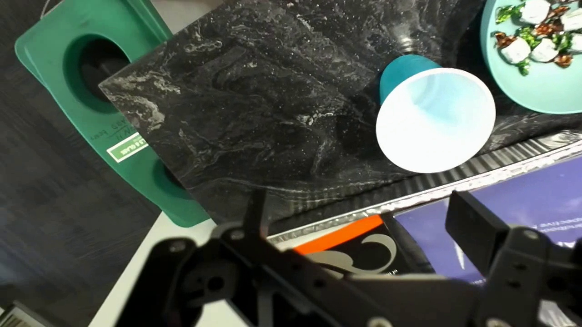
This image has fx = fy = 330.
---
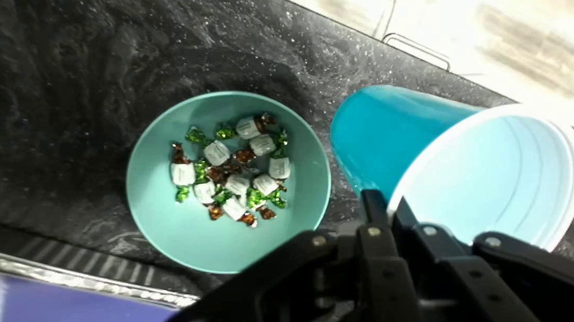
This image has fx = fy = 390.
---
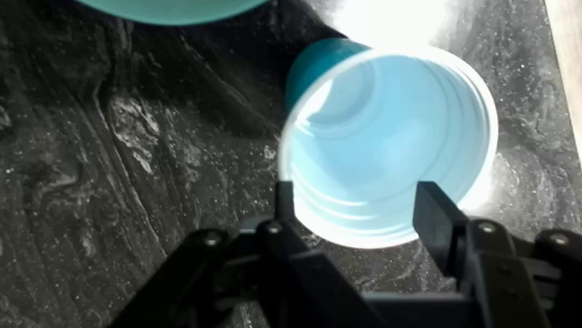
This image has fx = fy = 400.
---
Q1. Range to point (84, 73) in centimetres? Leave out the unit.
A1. 24.8

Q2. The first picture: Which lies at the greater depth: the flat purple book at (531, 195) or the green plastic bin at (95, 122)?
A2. green plastic bin

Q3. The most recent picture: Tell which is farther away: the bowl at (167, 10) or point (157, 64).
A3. point (157, 64)

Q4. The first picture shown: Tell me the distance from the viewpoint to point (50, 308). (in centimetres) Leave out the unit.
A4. 204.3

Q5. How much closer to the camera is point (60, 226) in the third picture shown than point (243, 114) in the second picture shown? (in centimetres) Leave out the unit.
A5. 7.3

